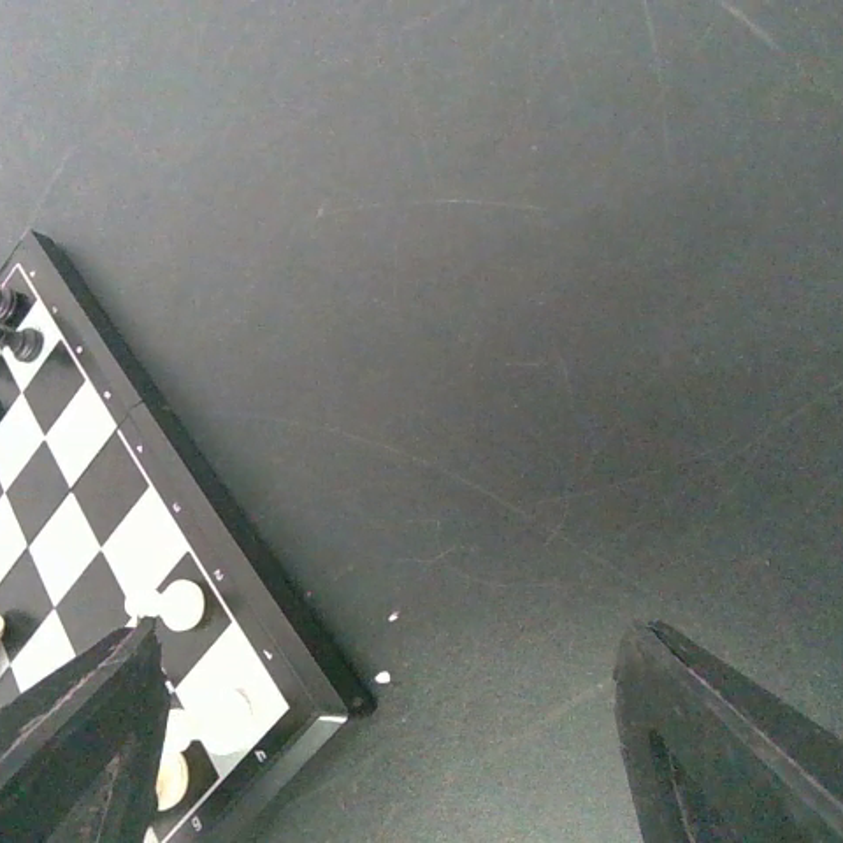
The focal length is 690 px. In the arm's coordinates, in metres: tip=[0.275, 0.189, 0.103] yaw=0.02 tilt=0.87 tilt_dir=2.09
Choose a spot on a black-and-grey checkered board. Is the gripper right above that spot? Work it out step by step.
Black-and-grey checkered board: pixel (55, 522)
Where the gripper would land: (576, 645)
Error right in the image ≈ -0.195 m
Error up in the image ≈ 0.045 m
Image right, in the arm's axes = (cos(yaw), sin(yaw)) = (cos(0.02), sin(0.02)) = (1.000, 0.020)
Image up, in the arm's axes = (-sin(yaw), cos(yaw)) = (-0.020, 1.000)
Move = error right * image right + error up * image up = -0.195 * (1.000, 0.020) + 0.045 * (-0.020, 1.000) = (-0.196, 0.041) m
Goal = tip + move = (0.275, 0.189) + (-0.196, 0.041) = (0.079, 0.230) m
Distance to move = sqrt((-0.196)^2 + 0.041^2) = 0.200 m
Lined up (within 0.02 m)? 0.200 >= 0.02, so no
